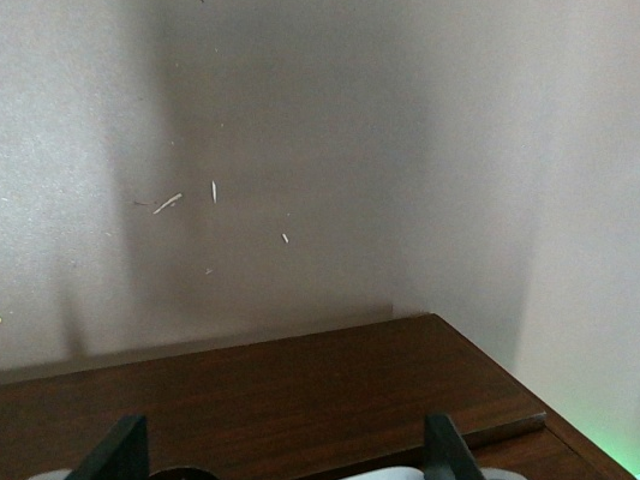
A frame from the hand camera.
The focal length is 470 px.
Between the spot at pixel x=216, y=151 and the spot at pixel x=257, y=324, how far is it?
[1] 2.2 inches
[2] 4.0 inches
2

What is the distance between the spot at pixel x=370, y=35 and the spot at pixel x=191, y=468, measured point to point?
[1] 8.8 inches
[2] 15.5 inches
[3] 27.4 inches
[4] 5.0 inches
1

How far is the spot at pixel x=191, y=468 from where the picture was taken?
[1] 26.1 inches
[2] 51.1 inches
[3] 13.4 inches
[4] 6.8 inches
4

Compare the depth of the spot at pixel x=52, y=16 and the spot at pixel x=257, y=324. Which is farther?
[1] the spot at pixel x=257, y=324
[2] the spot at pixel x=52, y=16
1

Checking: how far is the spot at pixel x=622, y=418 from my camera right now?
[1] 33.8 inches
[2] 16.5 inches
2

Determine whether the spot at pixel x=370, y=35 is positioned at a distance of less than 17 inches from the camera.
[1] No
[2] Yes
2

